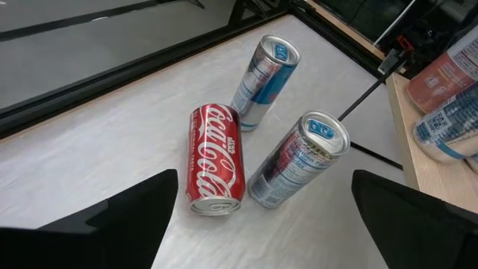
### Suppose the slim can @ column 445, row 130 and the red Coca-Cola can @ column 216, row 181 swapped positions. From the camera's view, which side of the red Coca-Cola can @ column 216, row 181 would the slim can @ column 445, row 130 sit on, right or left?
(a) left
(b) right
a

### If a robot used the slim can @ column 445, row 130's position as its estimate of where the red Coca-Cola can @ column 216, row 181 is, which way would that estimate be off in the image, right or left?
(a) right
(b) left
a

